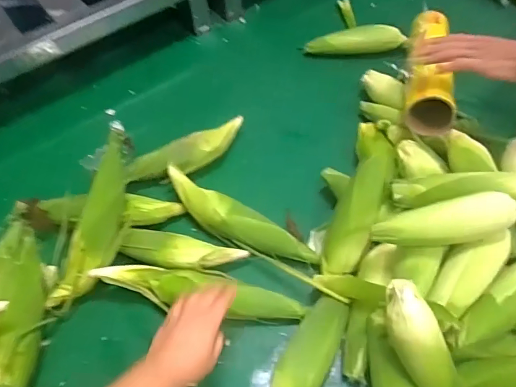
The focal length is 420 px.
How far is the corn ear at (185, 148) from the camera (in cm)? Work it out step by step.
Endpoints: (125, 172), (242, 124)
True span ~ 26.0 cm
Span in pixels = sqrt((242 - 125)**2 + (172 - 124)**2) = 126 px
Distance = focal length * true span / span in pixels = 420 * 26.0 / 126 = 86.7 cm
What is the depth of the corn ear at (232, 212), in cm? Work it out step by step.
Endpoints: (169, 178), (319, 262)
True span ~ 31.2 cm
Span in pixels = sqrt((319 - 169)**2 + (262 - 178)**2) = 172 px
Distance = focal length * true span / span in pixels = 420 * 31.2 / 172 = 76.2 cm
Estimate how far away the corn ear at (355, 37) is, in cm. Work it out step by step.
Endpoints: (304, 45), (407, 37)
True span ~ 25.9 cm
Span in pixels = sqrt((407 - 304)**2 + (45 - 37)**2) = 103 px
Distance = focal length * true span / span in pixels = 420 * 25.9 / 103 = 105.6 cm
